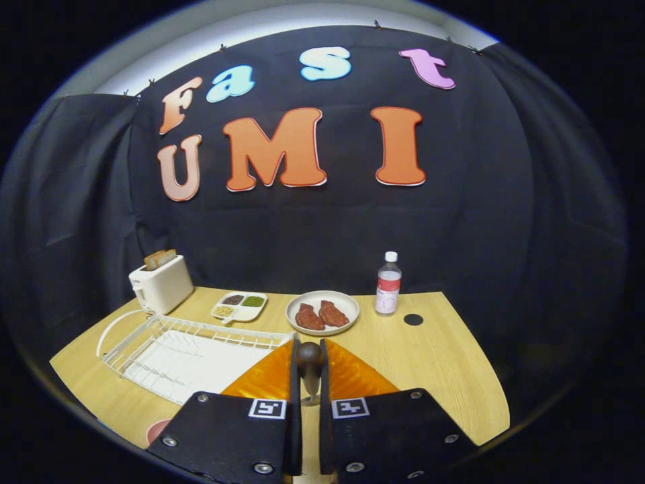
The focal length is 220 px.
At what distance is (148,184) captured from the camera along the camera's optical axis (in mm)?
760

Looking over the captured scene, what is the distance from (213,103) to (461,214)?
974 millimetres

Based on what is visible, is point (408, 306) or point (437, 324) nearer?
point (437, 324)

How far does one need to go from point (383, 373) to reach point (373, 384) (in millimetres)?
341

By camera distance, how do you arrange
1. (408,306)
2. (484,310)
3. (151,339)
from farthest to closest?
(484,310)
(408,306)
(151,339)

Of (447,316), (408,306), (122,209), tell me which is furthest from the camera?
(122,209)

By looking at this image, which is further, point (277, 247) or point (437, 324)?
point (277, 247)

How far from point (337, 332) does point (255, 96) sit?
2.827ft

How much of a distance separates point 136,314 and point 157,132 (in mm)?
897

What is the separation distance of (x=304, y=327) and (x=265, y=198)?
0.465 m

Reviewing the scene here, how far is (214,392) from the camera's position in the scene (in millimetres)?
264

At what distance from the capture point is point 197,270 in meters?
0.852

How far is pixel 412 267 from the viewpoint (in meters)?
0.666

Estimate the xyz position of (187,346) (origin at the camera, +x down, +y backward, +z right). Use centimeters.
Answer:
(27.4, -38.0, -30.8)

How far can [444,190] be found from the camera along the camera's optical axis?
57.3 centimetres

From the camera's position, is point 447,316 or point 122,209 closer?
point 447,316

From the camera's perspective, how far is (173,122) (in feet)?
2.103

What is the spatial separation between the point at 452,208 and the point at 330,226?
0.391 metres

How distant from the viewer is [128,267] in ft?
2.533

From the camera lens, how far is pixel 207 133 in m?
0.638

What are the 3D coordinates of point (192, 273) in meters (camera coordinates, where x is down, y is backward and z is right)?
(0.162, -0.866, -0.589)

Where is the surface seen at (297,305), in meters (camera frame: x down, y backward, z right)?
(0.207, -0.599, -0.070)

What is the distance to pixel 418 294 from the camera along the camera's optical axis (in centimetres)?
61.9
